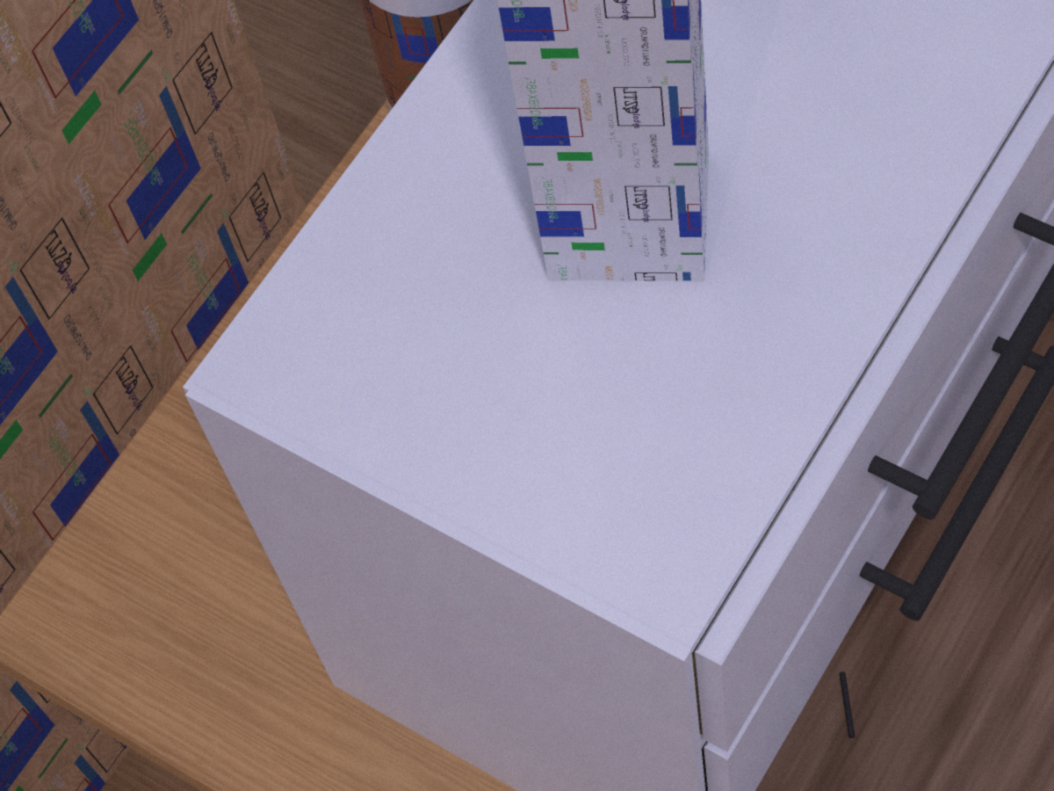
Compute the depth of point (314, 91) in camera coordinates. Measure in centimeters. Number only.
257.1
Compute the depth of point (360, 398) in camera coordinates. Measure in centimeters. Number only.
91.4
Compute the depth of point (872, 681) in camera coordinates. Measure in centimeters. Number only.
118.9
